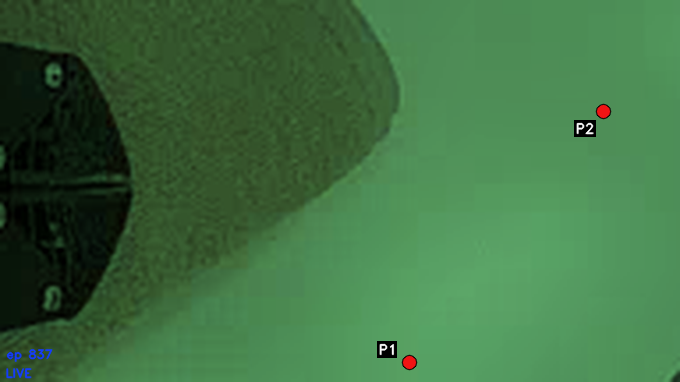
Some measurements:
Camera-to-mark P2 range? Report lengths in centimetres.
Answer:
41.6
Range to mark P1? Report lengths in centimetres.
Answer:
35.7
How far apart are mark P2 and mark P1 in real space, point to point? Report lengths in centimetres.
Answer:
17.8
